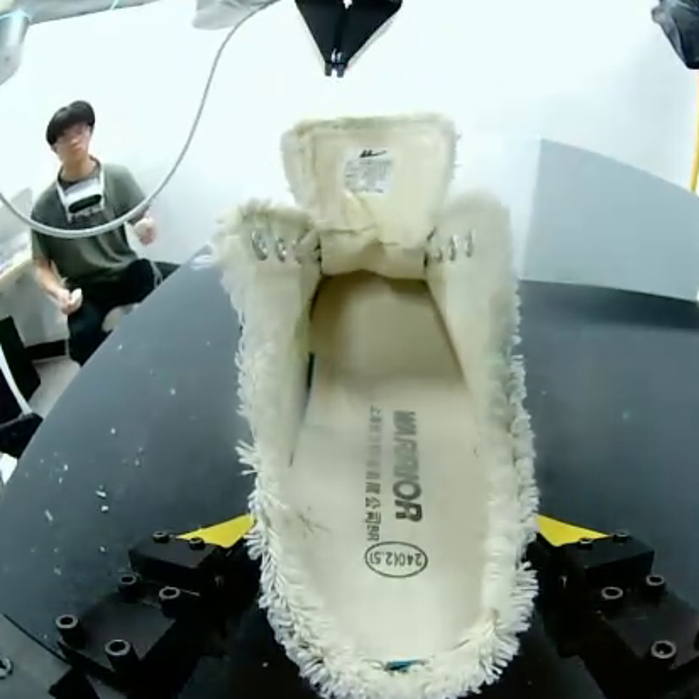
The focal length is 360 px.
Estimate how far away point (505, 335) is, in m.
0.090
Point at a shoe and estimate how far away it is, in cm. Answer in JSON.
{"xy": [371, 290], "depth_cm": 17.1}
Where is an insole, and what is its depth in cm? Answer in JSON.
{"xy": [390, 544], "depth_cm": 9.2}
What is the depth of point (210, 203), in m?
1.268
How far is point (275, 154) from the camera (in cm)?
117.3
